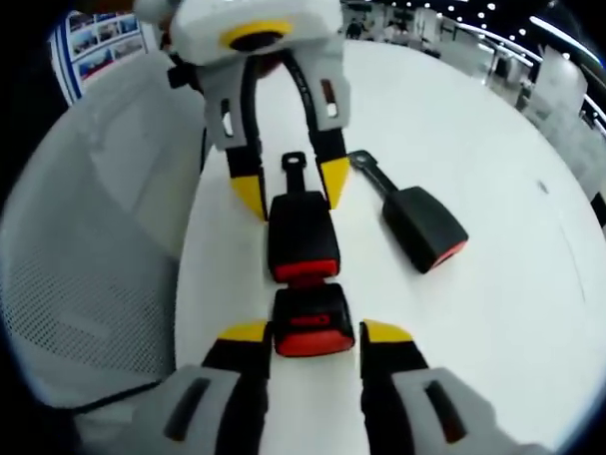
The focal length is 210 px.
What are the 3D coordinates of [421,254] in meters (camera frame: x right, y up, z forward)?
(0.094, -0.022, 0.148)

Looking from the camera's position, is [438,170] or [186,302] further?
[438,170]

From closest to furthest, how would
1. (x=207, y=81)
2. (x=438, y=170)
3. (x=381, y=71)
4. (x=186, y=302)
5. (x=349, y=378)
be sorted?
(x=207, y=81), (x=349, y=378), (x=186, y=302), (x=438, y=170), (x=381, y=71)

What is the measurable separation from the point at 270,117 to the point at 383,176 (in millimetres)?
214

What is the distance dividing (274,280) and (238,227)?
0.211ft

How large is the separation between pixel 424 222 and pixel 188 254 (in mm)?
213

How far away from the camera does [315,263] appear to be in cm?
13.8

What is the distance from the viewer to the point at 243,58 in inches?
3.56

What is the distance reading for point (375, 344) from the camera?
81mm

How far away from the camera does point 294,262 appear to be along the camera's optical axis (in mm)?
136

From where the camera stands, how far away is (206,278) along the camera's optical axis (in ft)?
0.546

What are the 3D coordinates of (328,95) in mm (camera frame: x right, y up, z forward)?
(17, 86, 118)

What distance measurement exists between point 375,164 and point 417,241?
4.40 inches

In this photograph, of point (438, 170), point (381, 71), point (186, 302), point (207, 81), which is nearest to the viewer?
point (207, 81)

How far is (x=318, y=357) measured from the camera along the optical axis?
0.129m

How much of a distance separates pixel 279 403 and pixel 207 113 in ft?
0.667

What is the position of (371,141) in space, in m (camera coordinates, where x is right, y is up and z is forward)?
(0.092, 0.116, 0.256)

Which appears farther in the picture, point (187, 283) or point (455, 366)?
point (187, 283)

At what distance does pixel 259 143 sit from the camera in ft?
0.460

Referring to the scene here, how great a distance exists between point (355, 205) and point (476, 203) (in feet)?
0.526

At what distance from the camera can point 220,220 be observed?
0.657ft

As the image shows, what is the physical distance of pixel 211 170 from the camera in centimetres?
24.5

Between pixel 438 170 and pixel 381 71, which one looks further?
pixel 381 71
